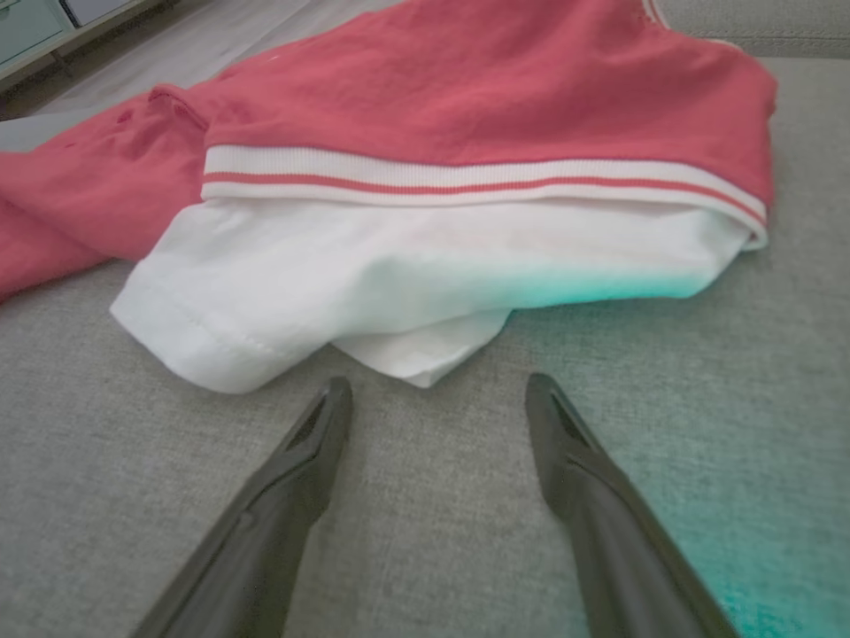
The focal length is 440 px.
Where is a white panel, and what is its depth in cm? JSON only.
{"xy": [397, 283], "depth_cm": 10.0}
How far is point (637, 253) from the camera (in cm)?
10.4
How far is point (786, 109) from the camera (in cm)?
16.2
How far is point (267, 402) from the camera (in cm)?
10.9
